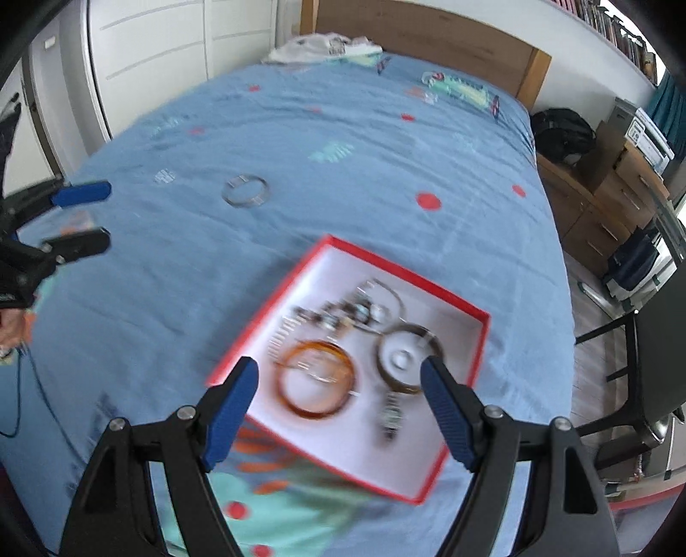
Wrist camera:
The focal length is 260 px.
whether pixel (x=491, y=99) is farther from the viewer than pixel (x=521, y=305)
Answer yes or no.
Answer: Yes.
How far into the scene is pixel (x=224, y=306), counting from the camera?
Answer: Roughly 26.3 centimeters.
Need to know if pixel (x=251, y=374) is further from the camera than pixel (x=395, y=489). Answer yes or no.
Answer: No.
pixel (x=331, y=346) or pixel (x=169, y=253) nearer to camera
Answer: Pixel (x=331, y=346) is closest.
